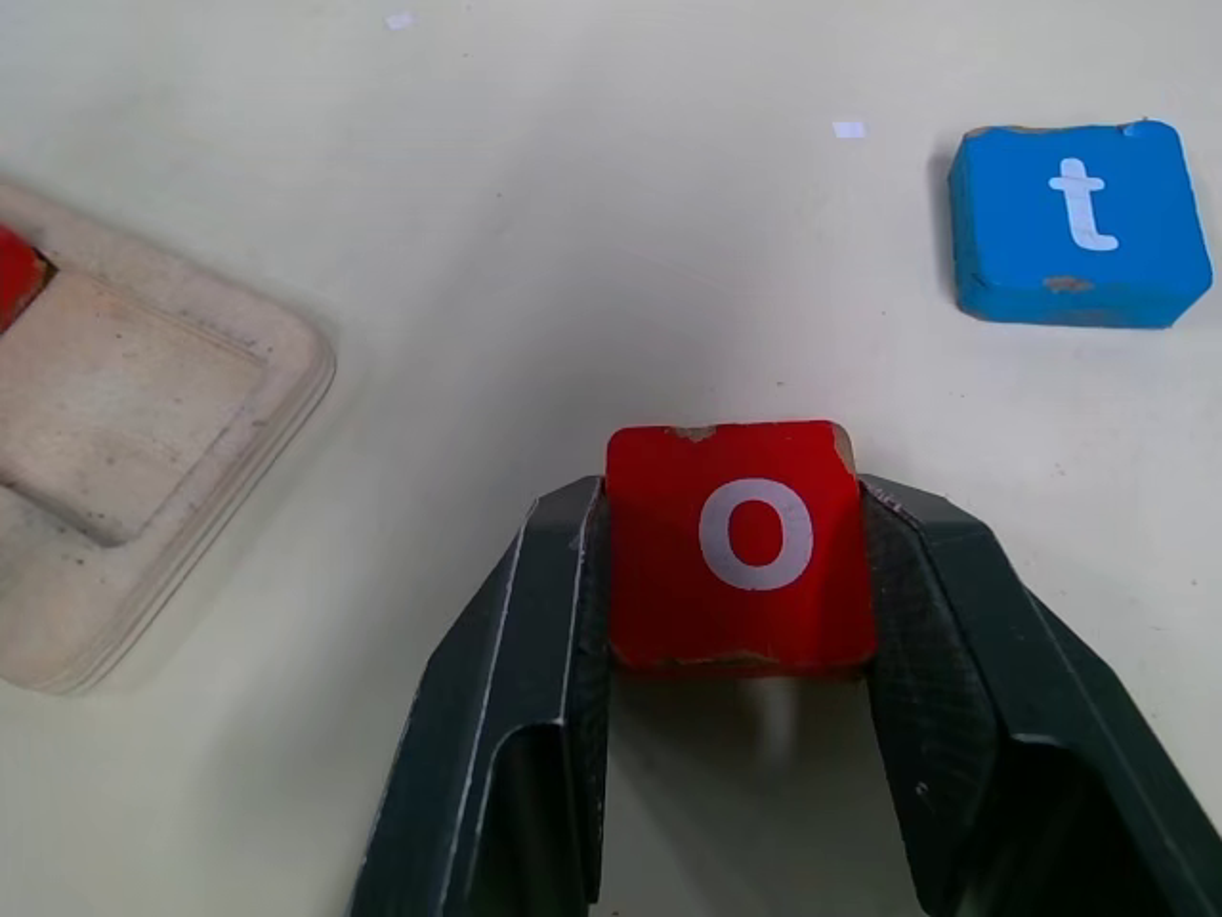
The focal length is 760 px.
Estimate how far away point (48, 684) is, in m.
0.099
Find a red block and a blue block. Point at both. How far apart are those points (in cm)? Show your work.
Red block: pixel (739, 574), depth ≈ 9.2 cm
Blue block: pixel (1075, 224), depth ≈ 11.4 cm
Difference across the image ≈ 7.5 cm
Depth difference = 11.4 − 9.2 = 2.2 cm
Distance = √(difference across the image² + depth difference²) = √(7.5² + 2.2²) = 7.8 cm
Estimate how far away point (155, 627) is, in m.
0.109
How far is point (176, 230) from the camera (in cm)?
14.1
